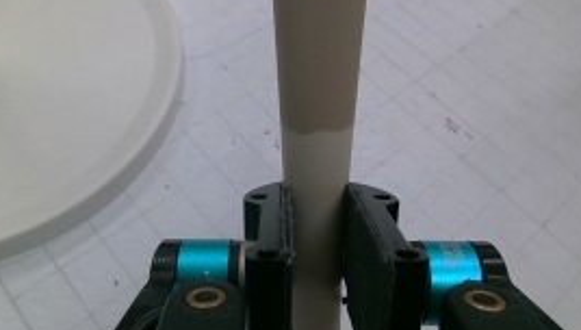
which nearer the spot at pixel 447,135 or the spot at pixel 33,192 = the spot at pixel 33,192
nearer to lens (the spot at pixel 3,237 / the spot at pixel 111,140) = the spot at pixel 3,237
the spot at pixel 237,153 / the spot at pixel 33,192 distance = 9 cm
range to the spot at pixel 569,224 = 22 cm
the spot at pixel 61,31 distance to camera = 23 cm
camera range to the spot at pixel 237,153 = 22 cm
Euclidean distance the spot at pixel 61,31 to the spot at pixel 447,135 = 20 cm
distance between the spot at pixel 111,140 and the spot at pixel 3,237 = 6 cm
